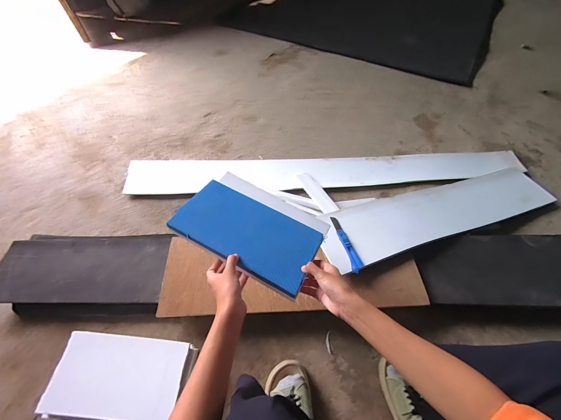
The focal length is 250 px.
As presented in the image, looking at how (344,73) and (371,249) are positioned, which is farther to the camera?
(344,73)

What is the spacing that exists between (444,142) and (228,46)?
4.665 ft

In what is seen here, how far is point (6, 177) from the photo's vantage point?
974 mm

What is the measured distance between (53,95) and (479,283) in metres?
2.074

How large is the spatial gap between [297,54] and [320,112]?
541 mm

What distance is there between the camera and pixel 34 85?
1420 mm

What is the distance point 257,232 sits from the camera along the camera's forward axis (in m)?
0.509

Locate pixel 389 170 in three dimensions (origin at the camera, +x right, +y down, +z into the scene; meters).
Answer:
(0.426, -0.154, 0.961)

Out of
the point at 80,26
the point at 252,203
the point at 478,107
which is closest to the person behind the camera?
the point at 252,203

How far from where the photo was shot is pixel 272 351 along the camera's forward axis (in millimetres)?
638

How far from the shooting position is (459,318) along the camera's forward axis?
0.650 meters

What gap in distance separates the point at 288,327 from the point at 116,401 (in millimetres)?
414

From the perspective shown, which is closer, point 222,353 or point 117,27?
point 222,353

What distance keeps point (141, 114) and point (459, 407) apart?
1.406 m

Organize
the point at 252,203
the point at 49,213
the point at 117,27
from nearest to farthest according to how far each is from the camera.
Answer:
the point at 252,203 < the point at 49,213 < the point at 117,27

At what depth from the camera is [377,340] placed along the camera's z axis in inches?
14.07

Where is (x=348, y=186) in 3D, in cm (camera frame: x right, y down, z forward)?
(25.4, -9.0, 92.1)

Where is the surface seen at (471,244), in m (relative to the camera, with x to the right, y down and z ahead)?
(0.560, 0.103, 0.723)

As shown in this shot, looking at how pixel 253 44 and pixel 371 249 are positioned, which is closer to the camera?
pixel 371 249

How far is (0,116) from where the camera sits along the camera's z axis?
1.244m

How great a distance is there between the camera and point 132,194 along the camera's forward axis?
0.904m

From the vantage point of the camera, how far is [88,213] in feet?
2.887

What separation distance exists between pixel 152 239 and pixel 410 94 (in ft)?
4.640
